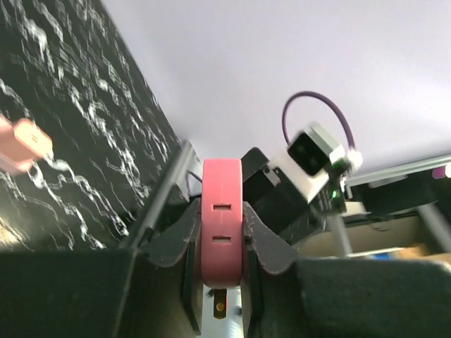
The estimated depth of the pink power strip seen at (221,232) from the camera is 11.0 centimetres.
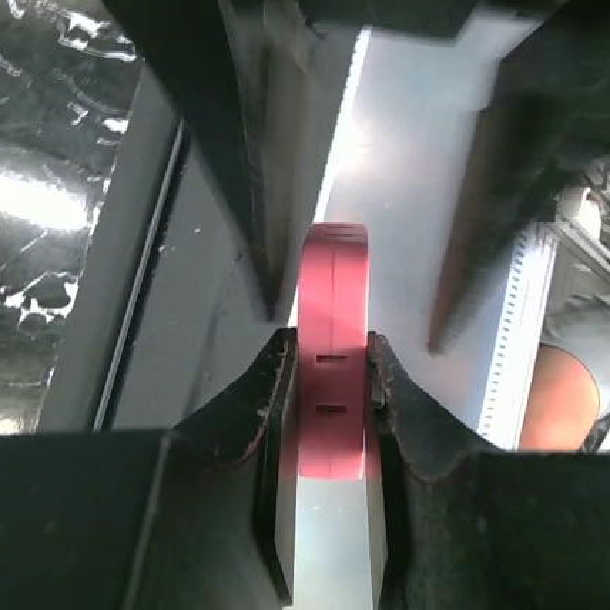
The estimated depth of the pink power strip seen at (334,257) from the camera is 13.1 centimetres.
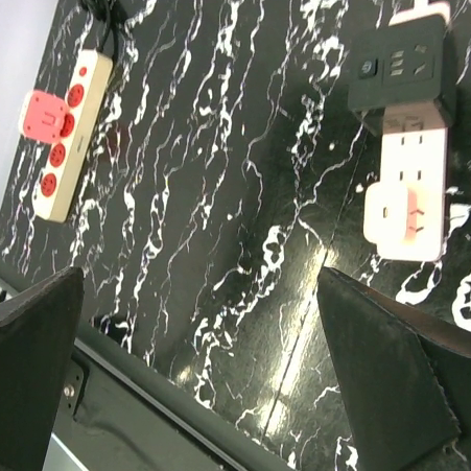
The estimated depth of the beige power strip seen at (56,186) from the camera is 58.4 centimetres.
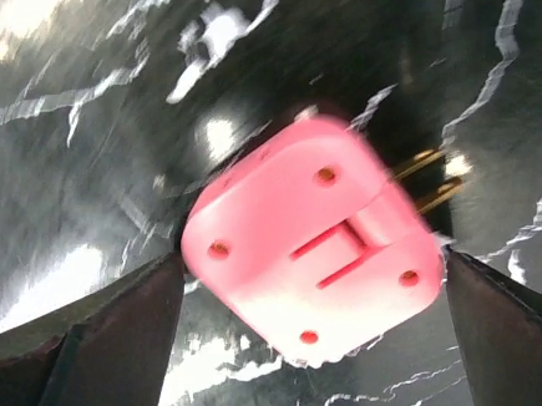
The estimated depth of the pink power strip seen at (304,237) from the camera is 13.0 centimetres.
